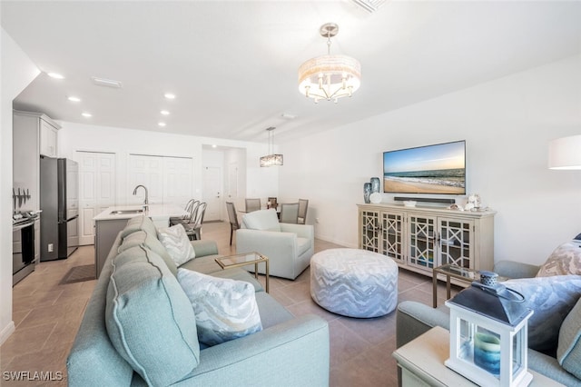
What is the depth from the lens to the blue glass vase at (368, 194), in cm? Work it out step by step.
Edge pixels: (367, 182), (367, 203)
Actual span across the view ≈ 37.0 cm
Span in pixels = 203 − 182 = 21 px
Focal length ≈ 240 px
Distance from the camera = focal length × actual span ÷ span in pixels = 240 × 37.0 ÷ 21 = 422.9 cm
